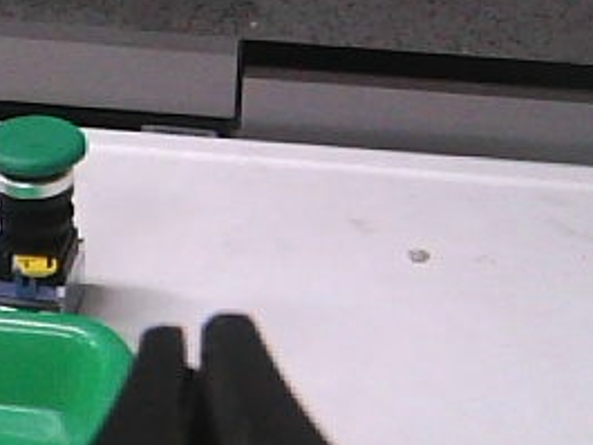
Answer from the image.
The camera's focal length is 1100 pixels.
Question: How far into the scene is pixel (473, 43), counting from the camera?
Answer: Somewhere near 20.4 inches.

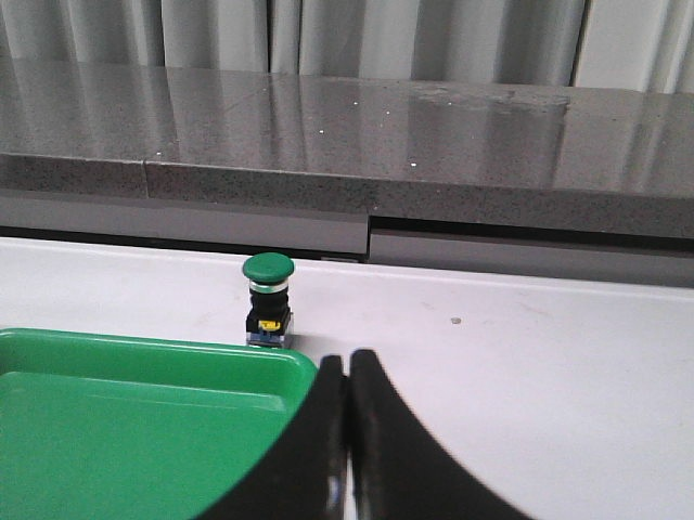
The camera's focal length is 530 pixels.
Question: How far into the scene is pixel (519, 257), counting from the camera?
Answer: Somewhere near 21.3 inches.

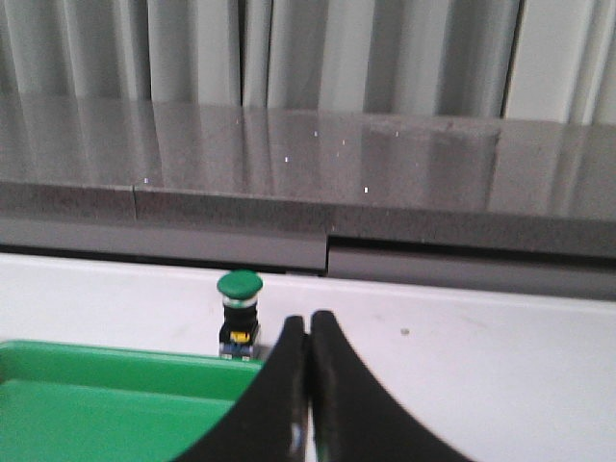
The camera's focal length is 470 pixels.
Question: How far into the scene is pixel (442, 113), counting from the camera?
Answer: Somewhere near 41.2 inches.

